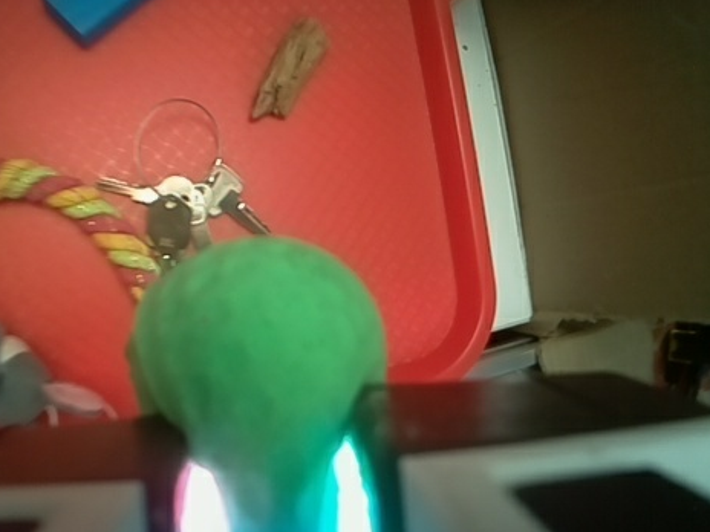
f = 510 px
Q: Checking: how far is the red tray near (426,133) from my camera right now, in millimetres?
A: 311
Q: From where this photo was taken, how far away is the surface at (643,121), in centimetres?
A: 25.5
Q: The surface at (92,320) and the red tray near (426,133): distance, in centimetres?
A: 21.6
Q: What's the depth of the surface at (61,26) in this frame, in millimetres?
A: 226
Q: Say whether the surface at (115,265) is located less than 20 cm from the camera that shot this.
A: Nope
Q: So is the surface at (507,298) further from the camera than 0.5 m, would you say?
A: Nope
